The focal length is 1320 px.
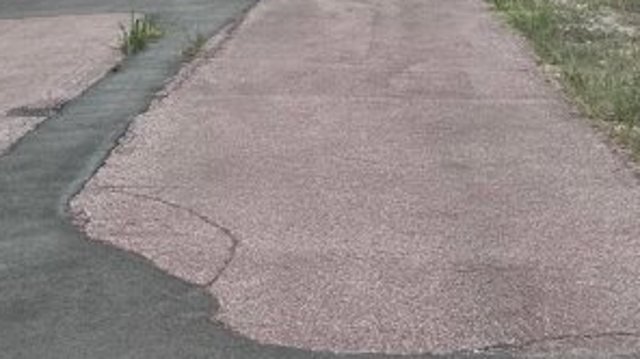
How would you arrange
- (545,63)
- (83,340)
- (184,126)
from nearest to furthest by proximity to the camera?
(83,340) < (184,126) < (545,63)

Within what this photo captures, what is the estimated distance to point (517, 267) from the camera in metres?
5.51

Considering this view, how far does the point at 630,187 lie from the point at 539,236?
3.75ft

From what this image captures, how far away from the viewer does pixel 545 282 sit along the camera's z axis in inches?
210

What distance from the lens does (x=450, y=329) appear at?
476cm

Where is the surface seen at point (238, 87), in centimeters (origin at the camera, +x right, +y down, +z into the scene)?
(-58, -66, 948)

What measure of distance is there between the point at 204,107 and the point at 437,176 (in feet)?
7.28

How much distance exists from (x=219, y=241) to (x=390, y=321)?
1181 mm

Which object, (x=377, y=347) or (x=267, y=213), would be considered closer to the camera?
(x=377, y=347)

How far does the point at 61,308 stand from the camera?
4845mm

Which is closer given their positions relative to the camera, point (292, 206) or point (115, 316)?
point (115, 316)

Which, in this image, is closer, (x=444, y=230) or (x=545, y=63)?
(x=444, y=230)

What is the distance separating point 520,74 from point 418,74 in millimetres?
807

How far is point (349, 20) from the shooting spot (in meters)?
13.5

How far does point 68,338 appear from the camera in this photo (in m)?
4.55

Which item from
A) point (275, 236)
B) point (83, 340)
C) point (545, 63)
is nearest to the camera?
point (83, 340)

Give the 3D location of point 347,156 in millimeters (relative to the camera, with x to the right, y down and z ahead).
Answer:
(148, -128, 7403)

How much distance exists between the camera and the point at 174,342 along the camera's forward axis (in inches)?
179

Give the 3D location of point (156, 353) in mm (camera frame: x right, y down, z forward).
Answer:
(-547, 581, 4445)

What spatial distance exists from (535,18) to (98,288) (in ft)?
29.4

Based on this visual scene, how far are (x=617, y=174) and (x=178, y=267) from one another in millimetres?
2827

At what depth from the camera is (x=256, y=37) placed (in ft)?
39.4

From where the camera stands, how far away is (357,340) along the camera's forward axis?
15.2ft
